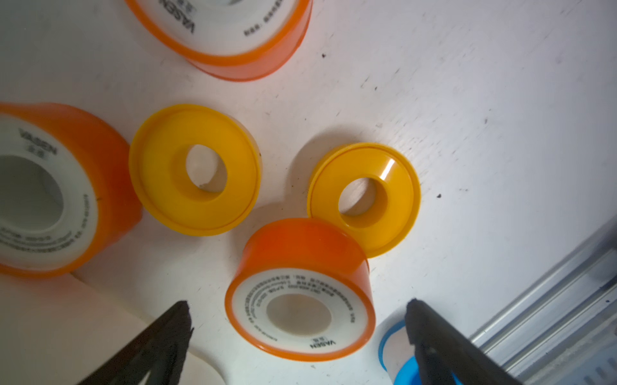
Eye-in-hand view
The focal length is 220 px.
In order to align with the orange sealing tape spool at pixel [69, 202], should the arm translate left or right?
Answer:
left
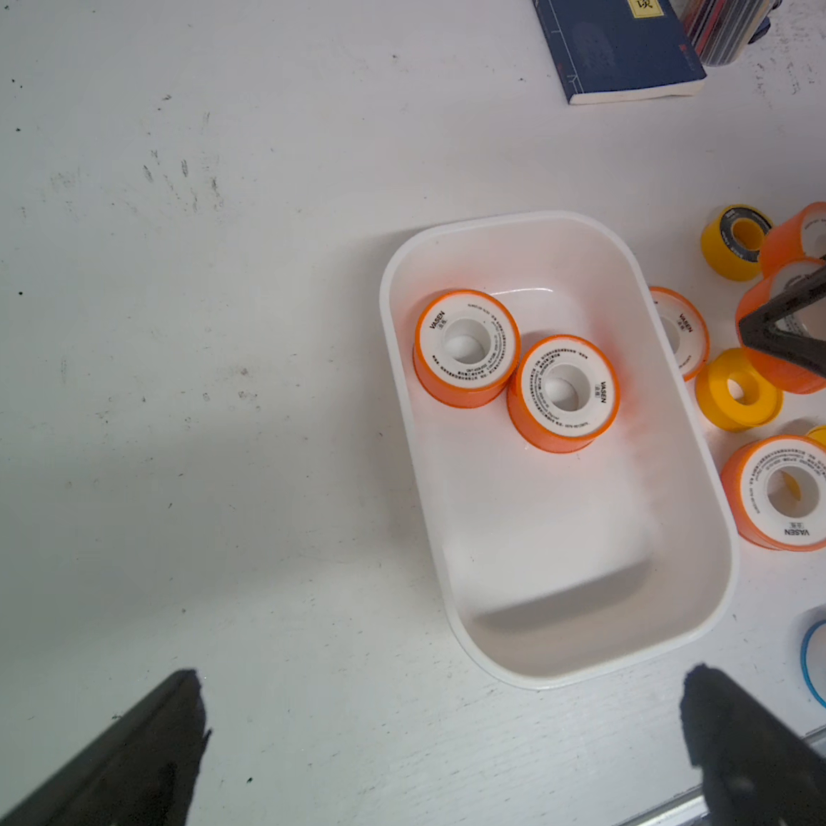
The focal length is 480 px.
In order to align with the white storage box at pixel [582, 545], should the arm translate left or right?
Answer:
right
